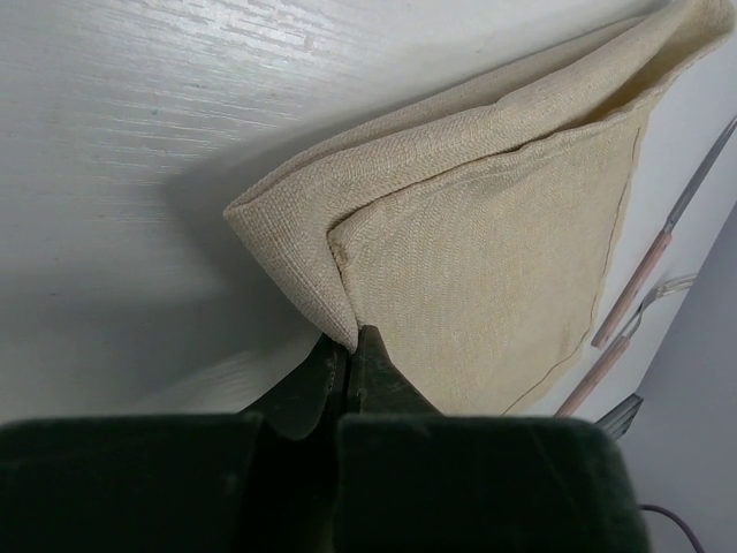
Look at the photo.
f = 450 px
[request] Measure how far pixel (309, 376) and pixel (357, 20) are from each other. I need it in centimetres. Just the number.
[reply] 9.2
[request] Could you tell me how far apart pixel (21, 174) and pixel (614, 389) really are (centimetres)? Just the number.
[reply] 59.6
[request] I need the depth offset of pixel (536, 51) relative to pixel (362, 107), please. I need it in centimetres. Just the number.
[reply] 4.0
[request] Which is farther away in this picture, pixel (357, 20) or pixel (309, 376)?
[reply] pixel (357, 20)
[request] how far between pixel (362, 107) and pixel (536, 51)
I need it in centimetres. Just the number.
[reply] 8.6
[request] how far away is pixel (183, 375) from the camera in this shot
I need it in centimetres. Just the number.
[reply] 13.1
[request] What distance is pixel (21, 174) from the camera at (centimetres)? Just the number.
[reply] 8.6
